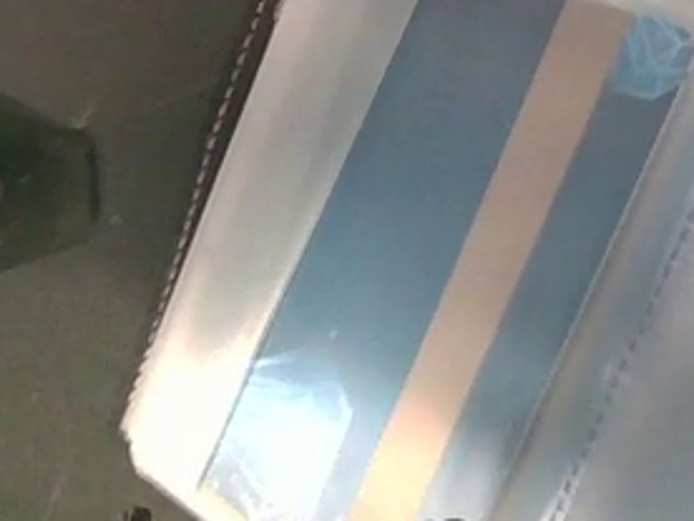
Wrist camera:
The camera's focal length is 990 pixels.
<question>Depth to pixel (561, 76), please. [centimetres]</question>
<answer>12.3 cm</answer>
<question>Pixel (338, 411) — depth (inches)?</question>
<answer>5.4 in</answer>
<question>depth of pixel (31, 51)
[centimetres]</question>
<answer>19.8 cm</answer>
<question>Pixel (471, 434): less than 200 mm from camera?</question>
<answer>Yes</answer>
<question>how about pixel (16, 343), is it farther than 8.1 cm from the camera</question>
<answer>Yes</answer>
